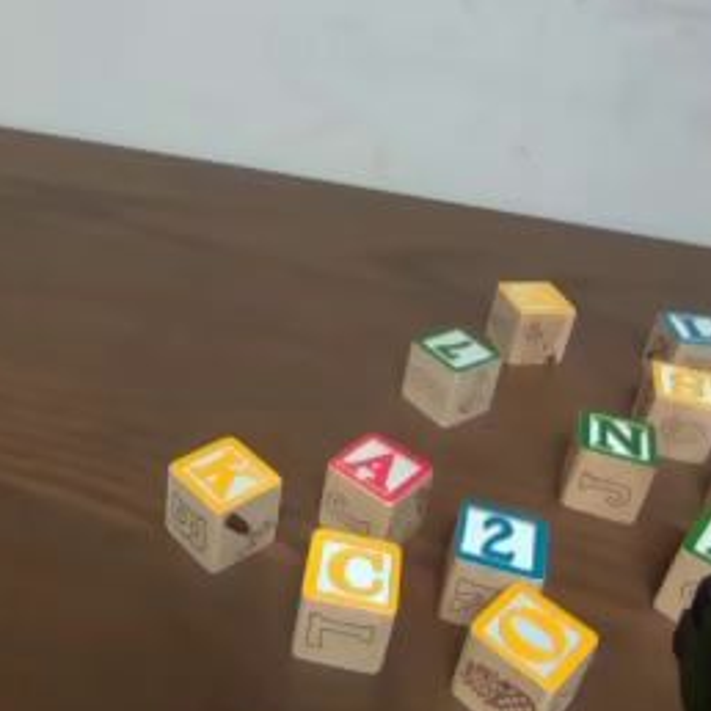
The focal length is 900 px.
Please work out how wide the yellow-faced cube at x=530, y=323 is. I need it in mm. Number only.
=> 41
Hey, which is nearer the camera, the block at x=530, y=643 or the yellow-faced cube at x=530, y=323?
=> block
